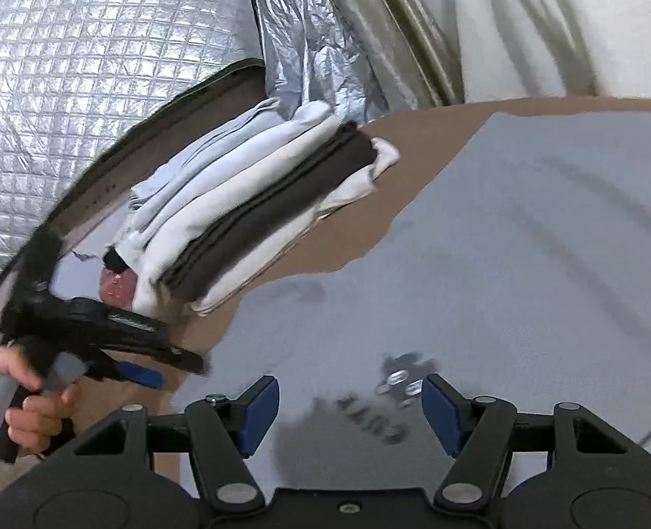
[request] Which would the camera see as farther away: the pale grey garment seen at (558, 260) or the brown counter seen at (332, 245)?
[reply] the brown counter
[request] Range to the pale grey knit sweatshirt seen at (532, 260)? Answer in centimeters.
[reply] It's roughly 27 centimeters from the lens.
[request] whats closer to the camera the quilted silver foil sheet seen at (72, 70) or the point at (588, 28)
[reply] Looks like the point at (588, 28).
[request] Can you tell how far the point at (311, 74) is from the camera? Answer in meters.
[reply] About 1.10 meters from the camera.
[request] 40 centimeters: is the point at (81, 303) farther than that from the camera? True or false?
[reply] false
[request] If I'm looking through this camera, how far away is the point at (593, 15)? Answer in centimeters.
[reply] The camera is 44 centimeters from the point at (593, 15).
